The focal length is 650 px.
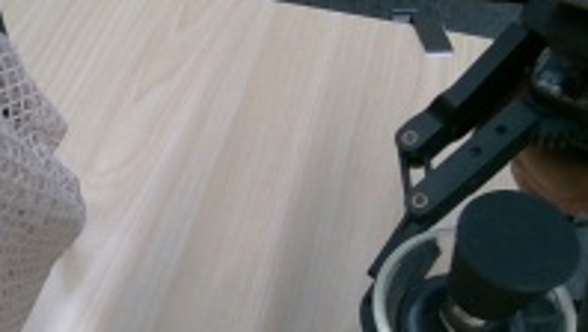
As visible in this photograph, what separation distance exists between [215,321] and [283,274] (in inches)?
1.97

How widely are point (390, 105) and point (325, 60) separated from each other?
6.3cm

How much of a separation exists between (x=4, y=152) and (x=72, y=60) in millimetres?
252

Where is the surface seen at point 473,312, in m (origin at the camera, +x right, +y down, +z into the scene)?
(0.046, 0.039, 0.173)

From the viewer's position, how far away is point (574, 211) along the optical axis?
244 mm

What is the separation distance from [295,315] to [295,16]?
0.27 m

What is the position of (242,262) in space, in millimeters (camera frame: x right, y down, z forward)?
(-31, 56, 372)

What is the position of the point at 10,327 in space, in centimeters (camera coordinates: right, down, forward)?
(-13.3, 7.5, 28.3)

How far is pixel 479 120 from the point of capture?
234mm

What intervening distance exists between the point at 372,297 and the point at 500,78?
84mm

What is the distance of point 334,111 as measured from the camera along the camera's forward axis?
0.46m

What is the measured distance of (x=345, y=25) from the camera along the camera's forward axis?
20.87 inches

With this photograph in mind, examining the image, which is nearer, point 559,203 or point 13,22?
point 559,203

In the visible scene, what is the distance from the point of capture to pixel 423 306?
198 millimetres

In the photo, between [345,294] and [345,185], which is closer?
[345,294]

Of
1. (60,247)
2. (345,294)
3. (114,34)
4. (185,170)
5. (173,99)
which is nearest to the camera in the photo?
(60,247)

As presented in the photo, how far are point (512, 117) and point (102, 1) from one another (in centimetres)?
40.0

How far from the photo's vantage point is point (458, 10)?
1.48m

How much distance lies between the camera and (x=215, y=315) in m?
0.35

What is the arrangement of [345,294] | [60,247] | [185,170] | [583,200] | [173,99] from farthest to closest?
1. [173,99]
2. [185,170]
3. [345,294]
4. [60,247]
5. [583,200]

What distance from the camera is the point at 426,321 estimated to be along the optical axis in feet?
0.64

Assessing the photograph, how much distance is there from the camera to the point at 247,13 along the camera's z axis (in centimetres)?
53.1
